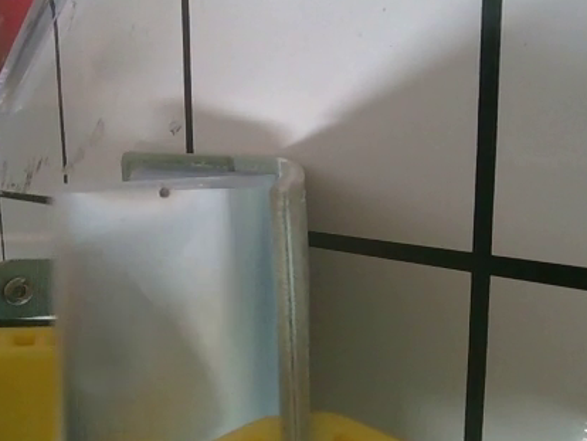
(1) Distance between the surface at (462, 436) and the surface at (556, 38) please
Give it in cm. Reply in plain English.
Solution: That's roughly 7.8 cm.
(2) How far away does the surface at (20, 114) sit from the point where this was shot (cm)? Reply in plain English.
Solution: Approximately 28.1 cm.
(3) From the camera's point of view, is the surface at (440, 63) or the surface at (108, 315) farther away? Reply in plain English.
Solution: The surface at (108, 315), I'd say.
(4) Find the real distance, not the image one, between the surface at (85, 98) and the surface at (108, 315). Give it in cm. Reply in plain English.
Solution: Looks like 11.5 cm.
